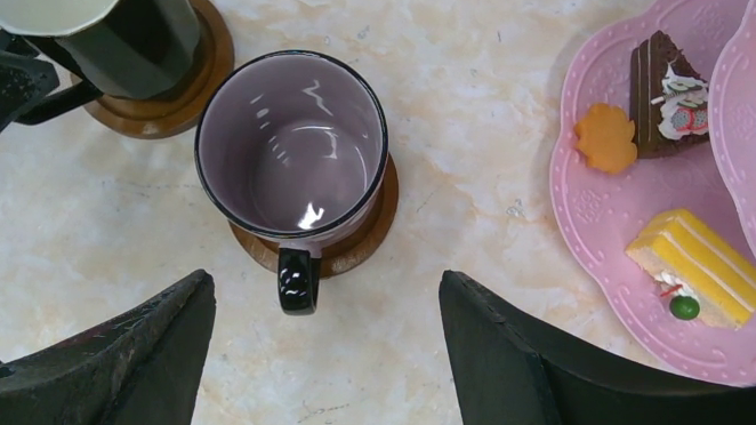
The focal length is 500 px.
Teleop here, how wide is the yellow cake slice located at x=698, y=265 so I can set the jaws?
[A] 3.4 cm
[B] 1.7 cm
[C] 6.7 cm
A

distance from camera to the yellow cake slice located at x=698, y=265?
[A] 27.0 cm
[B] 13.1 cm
A

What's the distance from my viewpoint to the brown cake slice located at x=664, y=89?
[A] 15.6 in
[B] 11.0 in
B

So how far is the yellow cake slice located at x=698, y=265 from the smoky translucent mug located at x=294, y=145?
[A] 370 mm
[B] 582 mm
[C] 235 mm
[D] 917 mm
C

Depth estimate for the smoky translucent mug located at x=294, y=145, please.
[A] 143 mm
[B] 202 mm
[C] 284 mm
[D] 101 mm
C

